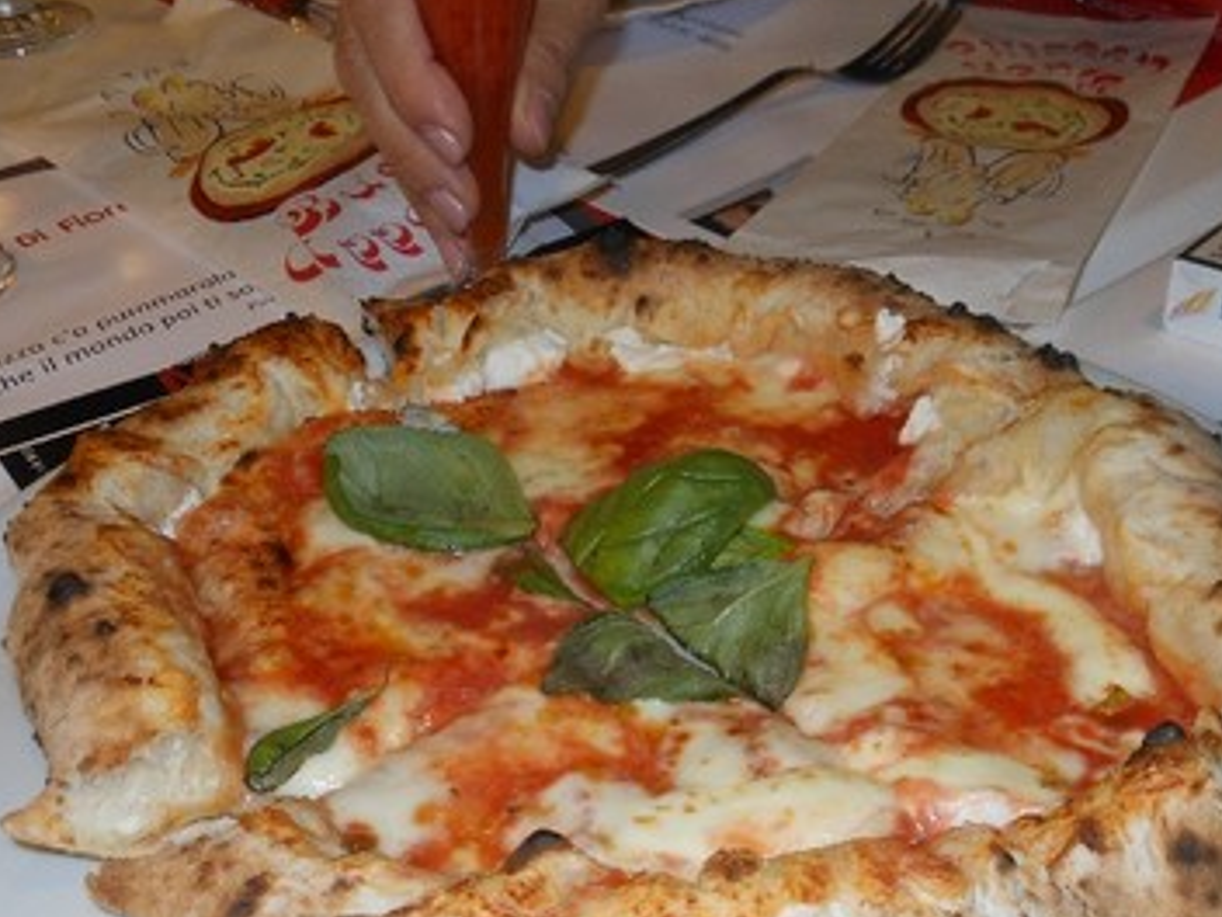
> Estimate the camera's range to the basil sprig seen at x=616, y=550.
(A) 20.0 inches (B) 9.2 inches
A
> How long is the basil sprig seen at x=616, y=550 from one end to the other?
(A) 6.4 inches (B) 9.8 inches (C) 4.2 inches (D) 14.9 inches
C
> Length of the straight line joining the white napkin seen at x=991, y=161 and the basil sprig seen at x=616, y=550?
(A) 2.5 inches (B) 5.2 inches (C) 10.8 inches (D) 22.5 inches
C
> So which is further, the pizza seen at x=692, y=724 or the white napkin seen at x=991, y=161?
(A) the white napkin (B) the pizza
A
